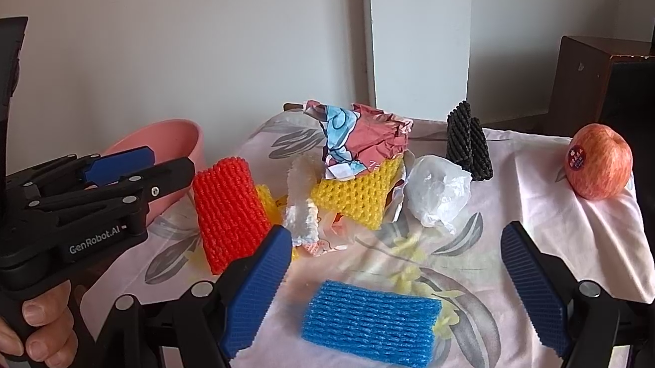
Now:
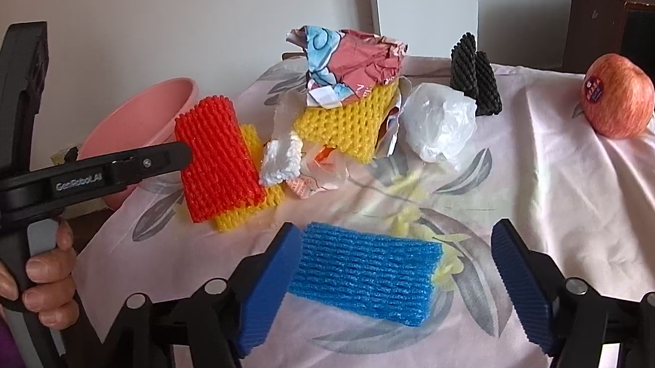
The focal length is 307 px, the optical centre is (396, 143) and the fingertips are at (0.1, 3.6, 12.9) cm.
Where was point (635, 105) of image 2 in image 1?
[613, 172]
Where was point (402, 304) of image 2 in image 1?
[409, 351]
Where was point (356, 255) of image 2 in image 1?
[369, 310]
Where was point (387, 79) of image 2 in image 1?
[395, 155]
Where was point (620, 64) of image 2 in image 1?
[602, 135]
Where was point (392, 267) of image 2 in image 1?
[399, 320]
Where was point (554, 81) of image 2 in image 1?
[540, 146]
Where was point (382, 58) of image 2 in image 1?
[391, 136]
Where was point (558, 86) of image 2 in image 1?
[544, 152]
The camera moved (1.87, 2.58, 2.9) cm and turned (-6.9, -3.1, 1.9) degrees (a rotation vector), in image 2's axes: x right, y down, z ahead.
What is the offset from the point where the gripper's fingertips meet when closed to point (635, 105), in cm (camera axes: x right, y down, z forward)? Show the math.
In image 1: (613, 172)
Lens distortion: too large to triangulate
Depth by eye ≈ 21.3 cm
Right of the camera ≈ 21.6 cm
Down from the camera ≈ -3.4 cm
From the fingertips = (right, down, depth) - fingertips = (21.6, -3.4, 21.3) - (0.1, 3.6, 12.9) = (21.5, -7.0, 8.4) cm
Is that point where the fingertips would close? no
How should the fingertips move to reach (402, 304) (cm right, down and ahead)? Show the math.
In image 1: (409, 351)
Lens distortion: too large to triangulate
Depth by eye ≈ 15.0 cm
Right of the camera ≈ 0.3 cm
Down from the camera ≈ 8.7 cm
From the fingertips = (right, down, depth) - fingertips = (0.3, 8.7, 15.0) - (0.1, 3.6, 12.9) = (0.2, 5.1, 2.1) cm
Is that point where the fingertips would close? no
